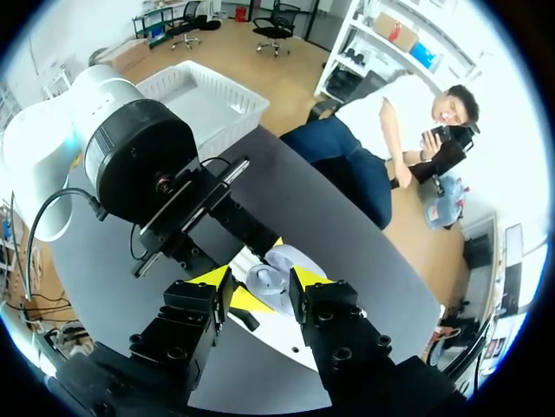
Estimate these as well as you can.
[request] Tell me which of point (199, 290) and point (397, 161) is more distant from the lens. Tell me briefly.
[reply] Probably point (397, 161).
[request] please estimate depth for point (300, 93)
Tell me briefly.
[reply] 170.7cm from the camera.
[request] Say the depth of point (354, 231). Tell me briefly.
[reply] About 37.0cm.
[request] the depth at point (341, 76)? Tell me briefly.
[reply] The depth is 137.7cm.
[request] So how far away from us is point (290, 334) in this picture? Tell me briefly.
[reply] It's roughly 26.8cm from the lens.
[request] point (216, 69) further than 69cm from cam
[reply] Yes
[request] If I drew a straight line from point (341, 76) to point (300, 93), how long would it be? Tell me briefly.
[reply] They're about 49.3cm apart.
